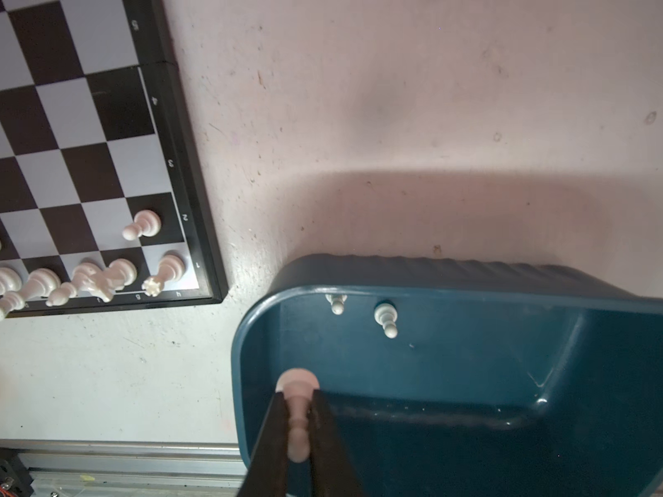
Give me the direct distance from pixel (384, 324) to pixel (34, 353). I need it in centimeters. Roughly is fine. 31 centimeters.
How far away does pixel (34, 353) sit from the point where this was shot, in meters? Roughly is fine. 0.22 meters.
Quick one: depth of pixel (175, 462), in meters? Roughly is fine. 0.28 meters.
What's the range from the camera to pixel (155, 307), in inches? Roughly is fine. 7 inches.
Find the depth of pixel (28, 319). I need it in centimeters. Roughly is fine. 21 centimeters.
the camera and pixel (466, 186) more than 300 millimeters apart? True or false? False.
